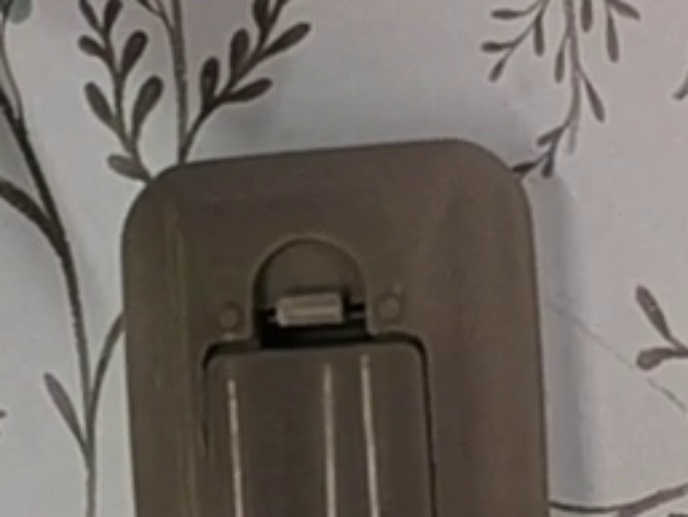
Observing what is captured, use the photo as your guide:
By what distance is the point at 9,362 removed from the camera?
0.409 feet

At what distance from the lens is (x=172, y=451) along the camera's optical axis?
0.315 ft

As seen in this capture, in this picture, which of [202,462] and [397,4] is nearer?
[202,462]

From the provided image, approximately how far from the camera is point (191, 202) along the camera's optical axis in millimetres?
102

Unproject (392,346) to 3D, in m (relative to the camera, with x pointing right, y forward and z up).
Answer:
(0.005, 0.093, -0.009)

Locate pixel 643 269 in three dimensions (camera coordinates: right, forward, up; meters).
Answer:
(0.039, 0.114, -0.001)

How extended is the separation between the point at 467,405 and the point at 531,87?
0.05 meters

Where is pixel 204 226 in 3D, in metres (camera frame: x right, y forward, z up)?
(-0.015, 0.100, 0.004)

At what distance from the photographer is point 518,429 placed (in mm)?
98

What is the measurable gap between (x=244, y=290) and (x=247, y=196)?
1.1cm

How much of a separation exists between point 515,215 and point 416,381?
0.93 inches

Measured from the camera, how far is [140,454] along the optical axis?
0.325 ft

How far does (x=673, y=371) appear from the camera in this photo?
11.2 centimetres

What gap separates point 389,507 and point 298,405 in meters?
0.01

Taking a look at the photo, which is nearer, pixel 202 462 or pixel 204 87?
pixel 202 462

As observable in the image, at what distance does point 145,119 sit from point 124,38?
0.01m

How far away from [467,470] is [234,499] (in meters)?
0.02

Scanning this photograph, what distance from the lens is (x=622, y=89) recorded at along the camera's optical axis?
11.7 cm

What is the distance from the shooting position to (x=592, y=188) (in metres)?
0.12

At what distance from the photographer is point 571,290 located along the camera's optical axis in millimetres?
115

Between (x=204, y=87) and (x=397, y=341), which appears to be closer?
(x=397, y=341)
